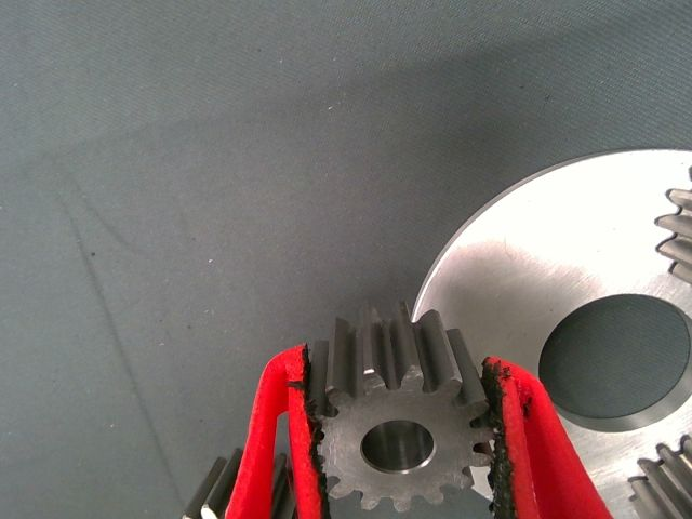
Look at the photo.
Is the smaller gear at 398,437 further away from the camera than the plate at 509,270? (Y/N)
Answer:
N
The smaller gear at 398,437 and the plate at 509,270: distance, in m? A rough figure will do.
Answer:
approx. 0.07 m
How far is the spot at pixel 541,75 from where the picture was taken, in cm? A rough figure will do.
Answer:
approx. 13 cm
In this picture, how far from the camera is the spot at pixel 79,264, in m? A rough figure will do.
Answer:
approx. 0.16 m
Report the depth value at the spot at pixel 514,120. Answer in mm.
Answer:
approx. 131 mm
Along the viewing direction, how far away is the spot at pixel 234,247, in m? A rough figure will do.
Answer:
approx. 0.15 m
